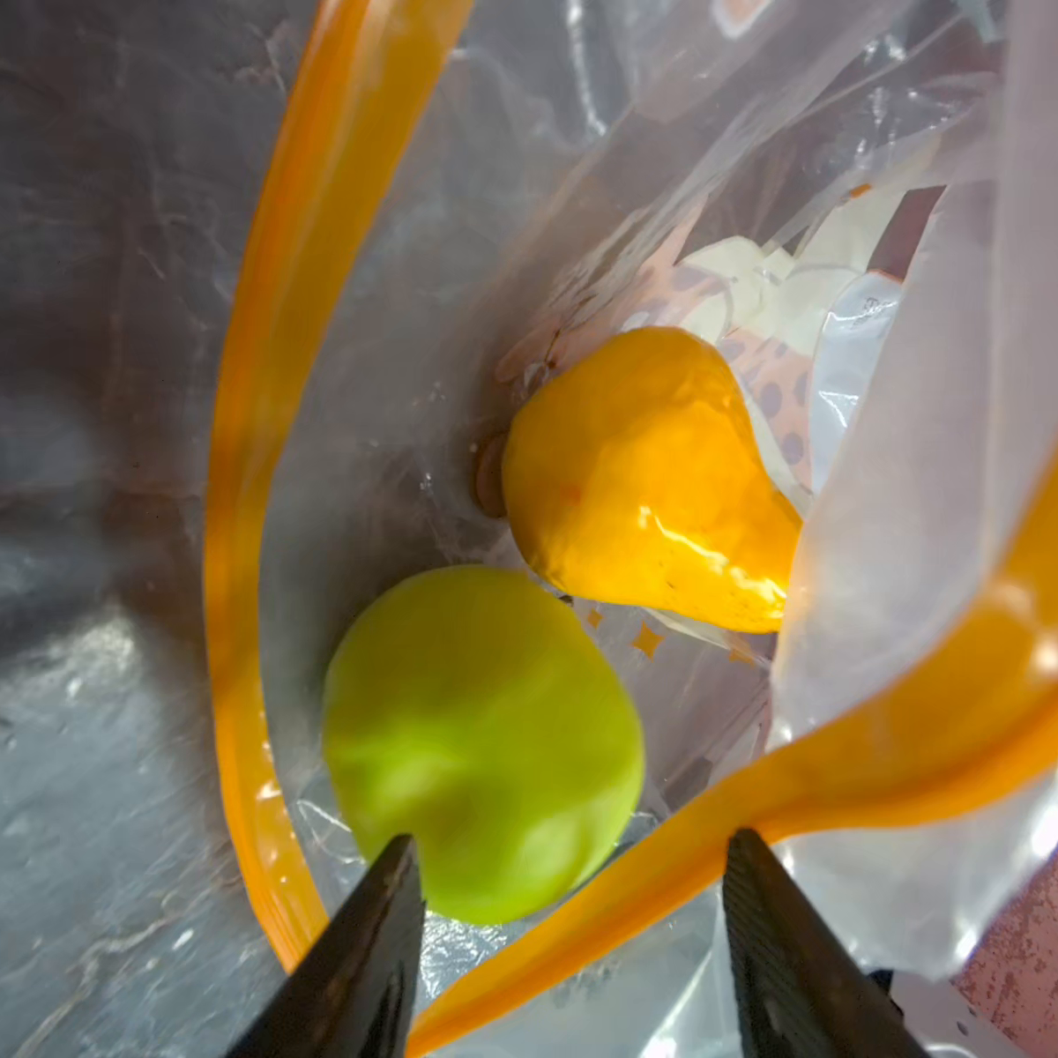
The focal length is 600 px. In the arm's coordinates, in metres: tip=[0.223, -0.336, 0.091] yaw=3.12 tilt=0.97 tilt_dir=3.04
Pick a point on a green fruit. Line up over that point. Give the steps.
Green fruit: pixel (481, 733)
Going straight down, the gripper lands at: (362, 710)
Gap right in the picture: about 0.012 m
Gap up in the picture: about -0.005 m
Picture right, in the arm's axes = (cos(yaw), sin(yaw)) = (cos(3.12), sin(3.12)) = (-1.000, 0.022)
Picture up, in the arm's axes = (-sin(yaw), cos(yaw)) = (-0.022, -1.000)
Move = gap right * picture right + gap up * picture up = 0.012 * (-1.000, 0.022) + (-0.005) * (-0.022, -1.000) = (-0.012, 0.005) m
Goal = tip + move = (0.223, -0.336) + (-0.012, 0.005) = (0.211, -0.331) m
Distance to move = sqrt((-0.012)^2 + 0.005^2) = 0.013 m
Lined up before the move (within 0.02 m)? 0.013 < 0.02, so yes
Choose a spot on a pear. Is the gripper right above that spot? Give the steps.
Pear: pixel (641, 475)
Going straight down, the gripper lands at: (362, 710)
Gap right in the picture: about 0.071 m
Gap up in the picture: about 0.027 m
Picture right, in the arm's axes = (cos(yaw), sin(yaw)) = (cos(3.12), sin(3.12)) = (-1.000, 0.022)
Picture up, in the arm's axes = (-sin(yaw), cos(yaw)) = (-0.022, -1.000)
Move = gap right * picture right + gap up * picture up = 0.071 * (-1.000, 0.022) + 0.027 * (-0.022, -1.000) = (-0.072, -0.025) m
Goal = tip + move = (0.223, -0.336) + (-0.072, -0.025) = (0.151, -0.361) m
Distance to move = sqrt((-0.072)^2 + (-0.025)^2) = 0.076 m
Lined up (within 0.02 m)? 0.076 >= 0.02, so no
